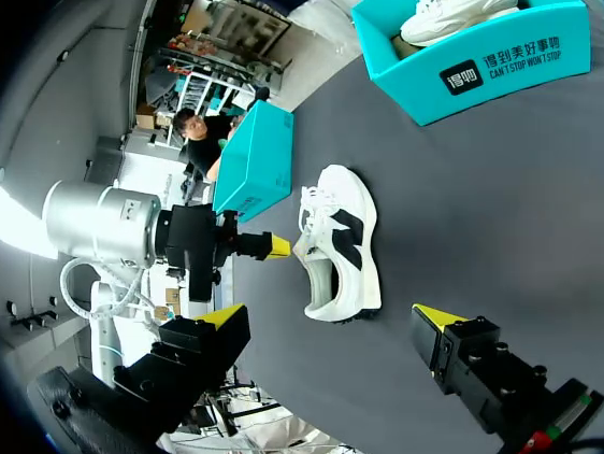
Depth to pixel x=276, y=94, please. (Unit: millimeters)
2968 millimeters

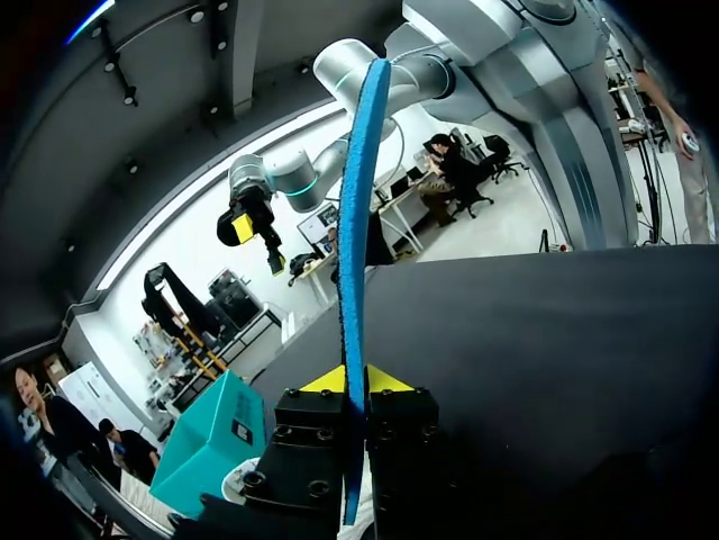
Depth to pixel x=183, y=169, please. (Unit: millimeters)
2192 millimeters

